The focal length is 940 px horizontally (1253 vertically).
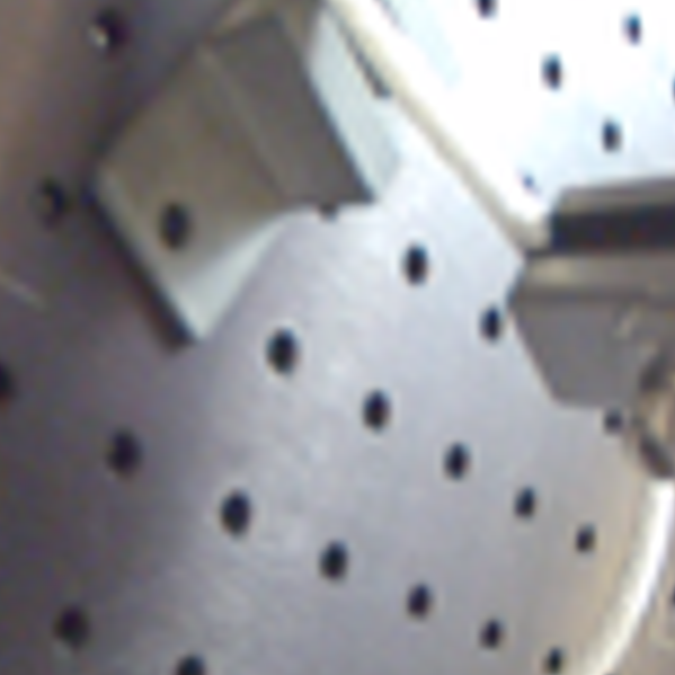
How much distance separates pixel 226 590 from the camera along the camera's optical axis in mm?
173

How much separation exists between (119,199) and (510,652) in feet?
0.416

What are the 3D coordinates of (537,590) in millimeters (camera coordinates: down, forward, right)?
(47, 223, 49)

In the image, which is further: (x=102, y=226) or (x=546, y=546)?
(x=546, y=546)

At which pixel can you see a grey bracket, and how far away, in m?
[226, 137], 0.164 m

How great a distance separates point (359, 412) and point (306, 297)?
0.022 m

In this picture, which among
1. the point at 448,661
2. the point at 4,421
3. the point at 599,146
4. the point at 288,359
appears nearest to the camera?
the point at 4,421

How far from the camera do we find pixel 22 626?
150 mm

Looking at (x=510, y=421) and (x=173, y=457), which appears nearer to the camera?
(x=173, y=457)

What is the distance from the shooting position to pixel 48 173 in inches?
5.88

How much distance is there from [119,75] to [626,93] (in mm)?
138

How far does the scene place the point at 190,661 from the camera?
17.4 centimetres

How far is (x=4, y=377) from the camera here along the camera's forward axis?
15.6 centimetres

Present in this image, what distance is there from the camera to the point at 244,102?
0.161 metres

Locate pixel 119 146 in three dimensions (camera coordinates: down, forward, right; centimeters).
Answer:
(-2.4, 15.3, -3.6)

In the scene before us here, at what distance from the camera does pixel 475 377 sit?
206mm

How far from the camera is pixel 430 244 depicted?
19.7cm

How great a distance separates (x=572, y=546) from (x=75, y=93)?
14.9 cm
